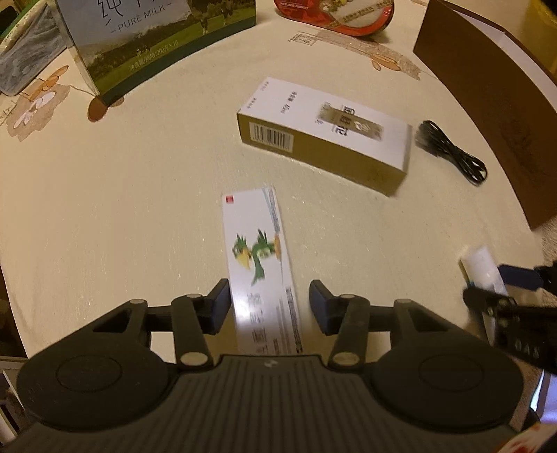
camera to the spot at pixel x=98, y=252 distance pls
18.9 cm
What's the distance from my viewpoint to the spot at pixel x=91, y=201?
20.9 cm
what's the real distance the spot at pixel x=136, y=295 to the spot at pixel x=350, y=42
43.2 cm
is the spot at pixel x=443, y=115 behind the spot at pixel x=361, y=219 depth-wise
yes
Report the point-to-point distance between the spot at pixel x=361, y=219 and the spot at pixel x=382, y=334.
9.2 cm
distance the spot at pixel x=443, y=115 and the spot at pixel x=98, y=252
41.2 cm
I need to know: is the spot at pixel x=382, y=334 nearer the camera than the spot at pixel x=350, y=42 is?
yes
